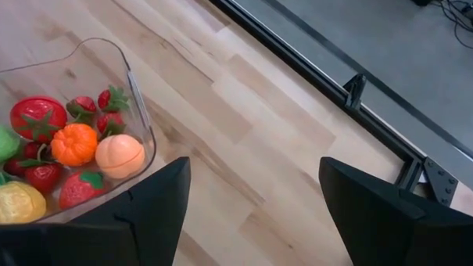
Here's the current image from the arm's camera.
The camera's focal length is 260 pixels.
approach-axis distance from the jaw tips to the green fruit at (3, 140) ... 16.5 centimetres
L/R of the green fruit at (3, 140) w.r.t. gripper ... left
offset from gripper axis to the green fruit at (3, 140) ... 27.8 centimetres to the left / 6.1 centimetres down
